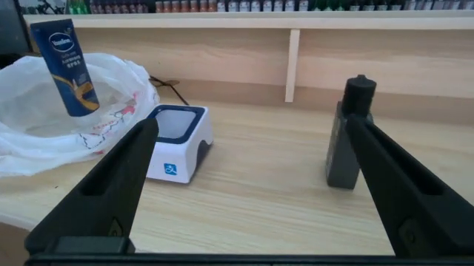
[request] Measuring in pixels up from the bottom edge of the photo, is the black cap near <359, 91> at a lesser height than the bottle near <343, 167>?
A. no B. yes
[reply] A
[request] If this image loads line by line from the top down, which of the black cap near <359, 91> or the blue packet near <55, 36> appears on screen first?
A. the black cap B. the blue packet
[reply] B
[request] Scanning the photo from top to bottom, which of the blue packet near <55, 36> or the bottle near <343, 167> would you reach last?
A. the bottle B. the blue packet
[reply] A
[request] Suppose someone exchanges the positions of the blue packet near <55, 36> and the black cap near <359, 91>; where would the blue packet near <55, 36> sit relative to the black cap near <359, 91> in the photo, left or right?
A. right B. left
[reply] A
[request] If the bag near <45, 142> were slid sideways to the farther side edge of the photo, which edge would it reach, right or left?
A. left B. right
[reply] B
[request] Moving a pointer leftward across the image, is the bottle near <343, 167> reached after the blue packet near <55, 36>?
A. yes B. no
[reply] B
